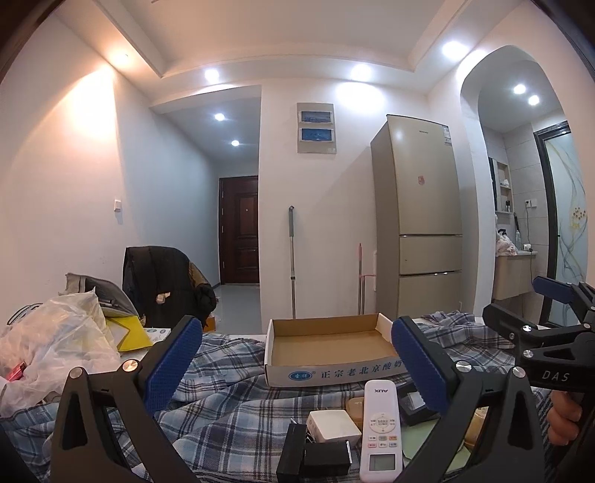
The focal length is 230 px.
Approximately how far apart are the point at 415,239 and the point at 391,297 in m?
0.429

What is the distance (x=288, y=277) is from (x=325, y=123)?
1340mm

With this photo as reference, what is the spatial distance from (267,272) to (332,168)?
99.4 centimetres

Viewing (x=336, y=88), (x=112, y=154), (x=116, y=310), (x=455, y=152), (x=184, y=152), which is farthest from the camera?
(x=184, y=152)

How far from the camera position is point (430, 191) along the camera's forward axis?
1.272 m

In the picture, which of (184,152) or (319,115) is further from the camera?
(184,152)

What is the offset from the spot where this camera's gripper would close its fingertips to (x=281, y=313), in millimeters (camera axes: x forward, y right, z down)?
(1667, -125, 469)

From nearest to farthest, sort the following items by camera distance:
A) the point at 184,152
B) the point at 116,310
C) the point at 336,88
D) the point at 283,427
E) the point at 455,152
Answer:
the point at 283,427 → the point at 116,310 → the point at 455,152 → the point at 336,88 → the point at 184,152

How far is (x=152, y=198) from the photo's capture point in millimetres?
2106

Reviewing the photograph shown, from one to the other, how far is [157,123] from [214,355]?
2.749 meters

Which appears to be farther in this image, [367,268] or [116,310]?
[367,268]

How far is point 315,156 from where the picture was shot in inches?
69.22

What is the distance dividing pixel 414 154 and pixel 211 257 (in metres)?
3.711

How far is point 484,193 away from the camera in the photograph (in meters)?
1.337

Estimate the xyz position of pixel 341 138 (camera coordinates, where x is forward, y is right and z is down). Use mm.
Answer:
(1747, 375, -954)

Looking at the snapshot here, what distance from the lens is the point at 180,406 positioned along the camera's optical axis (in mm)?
211

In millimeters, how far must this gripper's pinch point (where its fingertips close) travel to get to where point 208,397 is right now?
210

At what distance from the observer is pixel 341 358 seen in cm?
36.6

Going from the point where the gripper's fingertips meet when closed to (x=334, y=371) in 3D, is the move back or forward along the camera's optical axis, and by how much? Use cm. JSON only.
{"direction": "forward", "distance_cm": 15.0}

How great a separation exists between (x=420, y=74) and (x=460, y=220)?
56.89 inches

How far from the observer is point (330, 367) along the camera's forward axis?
28.0 centimetres

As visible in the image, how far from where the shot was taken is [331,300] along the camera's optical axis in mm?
1793

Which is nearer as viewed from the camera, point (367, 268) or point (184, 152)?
point (367, 268)

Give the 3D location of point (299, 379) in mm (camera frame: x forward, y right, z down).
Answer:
(279, 3, 176)

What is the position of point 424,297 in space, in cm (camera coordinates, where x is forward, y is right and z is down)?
(131.6, 83.6, 30.3)

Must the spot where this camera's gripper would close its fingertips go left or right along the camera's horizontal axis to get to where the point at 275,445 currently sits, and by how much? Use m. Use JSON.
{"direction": "left", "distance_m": 0.023}

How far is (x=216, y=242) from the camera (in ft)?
14.213
